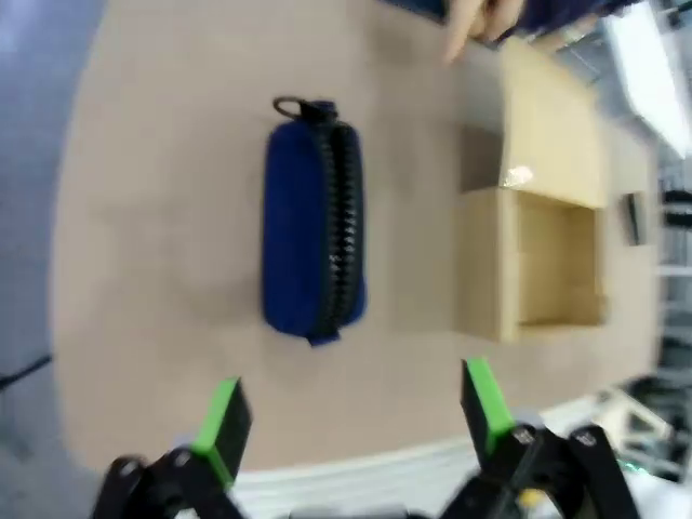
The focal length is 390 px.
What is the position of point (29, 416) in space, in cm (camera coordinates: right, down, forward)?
(-101.8, 48.6, 89.4)

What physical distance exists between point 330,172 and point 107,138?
0.227 metres

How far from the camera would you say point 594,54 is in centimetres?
209.3

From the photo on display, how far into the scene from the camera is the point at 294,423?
412 millimetres

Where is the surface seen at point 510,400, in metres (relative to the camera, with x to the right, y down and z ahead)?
(0.260, 0.212, 0.556)

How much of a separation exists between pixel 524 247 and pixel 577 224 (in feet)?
0.347

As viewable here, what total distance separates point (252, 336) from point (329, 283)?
126mm

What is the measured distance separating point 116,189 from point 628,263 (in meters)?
0.951

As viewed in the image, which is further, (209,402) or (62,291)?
(209,402)

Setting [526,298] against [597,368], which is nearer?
[526,298]

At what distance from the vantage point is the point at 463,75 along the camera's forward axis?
510mm

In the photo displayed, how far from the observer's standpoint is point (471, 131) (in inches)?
20.23

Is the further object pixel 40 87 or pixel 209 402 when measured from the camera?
pixel 40 87

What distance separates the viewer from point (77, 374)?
0.315m

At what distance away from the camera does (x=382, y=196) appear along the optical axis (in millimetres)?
453

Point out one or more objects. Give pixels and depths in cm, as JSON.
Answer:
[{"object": "pouch", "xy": [311, 231], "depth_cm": 32.9}]

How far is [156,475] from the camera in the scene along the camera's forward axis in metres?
0.091

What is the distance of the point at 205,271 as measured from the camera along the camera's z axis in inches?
14.58
